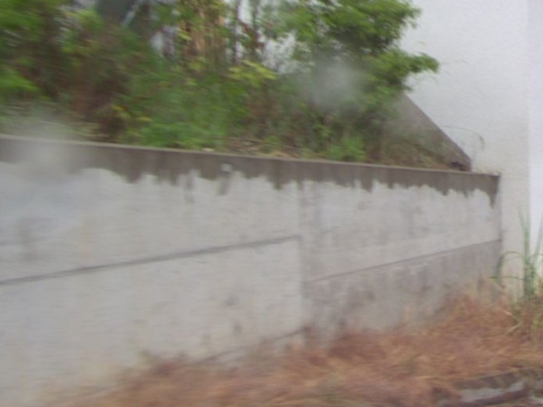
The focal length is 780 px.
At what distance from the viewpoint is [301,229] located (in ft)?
16.7

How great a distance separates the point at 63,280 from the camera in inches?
158

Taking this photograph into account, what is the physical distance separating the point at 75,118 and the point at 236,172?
101cm

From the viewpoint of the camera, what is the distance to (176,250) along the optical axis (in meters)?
4.44

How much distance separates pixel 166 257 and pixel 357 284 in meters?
1.60

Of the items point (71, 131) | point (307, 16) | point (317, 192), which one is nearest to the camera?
point (71, 131)

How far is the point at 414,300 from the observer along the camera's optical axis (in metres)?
5.97

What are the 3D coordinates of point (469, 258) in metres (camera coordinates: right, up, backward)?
(1.68, -0.46, -6.48)

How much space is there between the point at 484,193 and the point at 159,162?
3362 mm

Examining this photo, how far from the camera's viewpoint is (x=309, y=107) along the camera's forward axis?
20.5ft

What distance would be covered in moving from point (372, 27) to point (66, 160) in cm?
293

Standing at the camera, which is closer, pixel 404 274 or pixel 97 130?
pixel 97 130

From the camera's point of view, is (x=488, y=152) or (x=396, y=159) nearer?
(x=396, y=159)

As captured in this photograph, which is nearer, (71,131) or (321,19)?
(71,131)

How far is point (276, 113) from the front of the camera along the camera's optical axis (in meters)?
6.76

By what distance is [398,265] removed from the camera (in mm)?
5786

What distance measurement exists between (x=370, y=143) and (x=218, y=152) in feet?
5.35

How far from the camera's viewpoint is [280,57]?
6.71 meters

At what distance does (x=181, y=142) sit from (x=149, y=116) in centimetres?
26

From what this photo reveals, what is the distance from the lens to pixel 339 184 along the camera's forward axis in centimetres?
533

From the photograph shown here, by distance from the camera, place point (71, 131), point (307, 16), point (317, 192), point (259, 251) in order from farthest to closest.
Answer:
point (307, 16) → point (317, 192) → point (259, 251) → point (71, 131)

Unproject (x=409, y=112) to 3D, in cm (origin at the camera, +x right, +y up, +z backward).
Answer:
(134, 86, -756)

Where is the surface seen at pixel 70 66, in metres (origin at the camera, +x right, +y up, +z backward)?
(-1.14, 0.77, -4.91)
